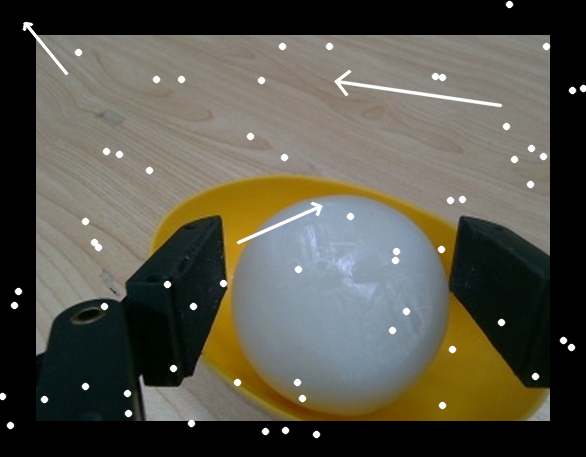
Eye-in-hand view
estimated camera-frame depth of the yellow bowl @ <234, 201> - 133 millimetres
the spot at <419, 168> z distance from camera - 194 millimetres
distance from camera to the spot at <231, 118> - 233 millimetres
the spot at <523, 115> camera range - 205 millimetres
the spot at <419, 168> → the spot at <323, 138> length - 60 millimetres
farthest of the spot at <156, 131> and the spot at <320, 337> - the spot at <156, 131>
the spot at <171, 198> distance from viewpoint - 206 millimetres
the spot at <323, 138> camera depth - 215 millimetres
